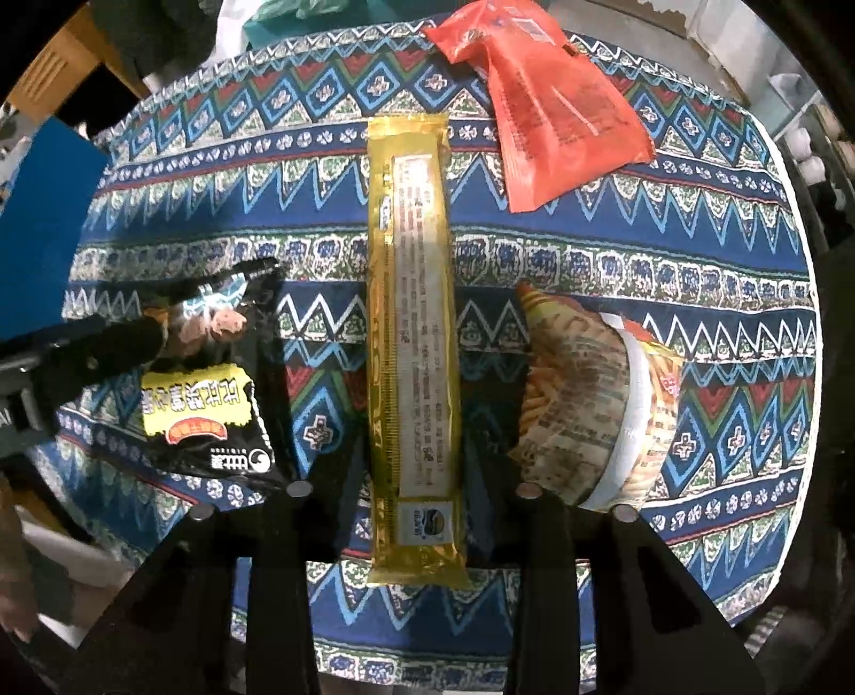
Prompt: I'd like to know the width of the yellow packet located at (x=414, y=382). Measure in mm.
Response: 31 mm

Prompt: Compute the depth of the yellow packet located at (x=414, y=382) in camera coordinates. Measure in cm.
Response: 11.4 cm

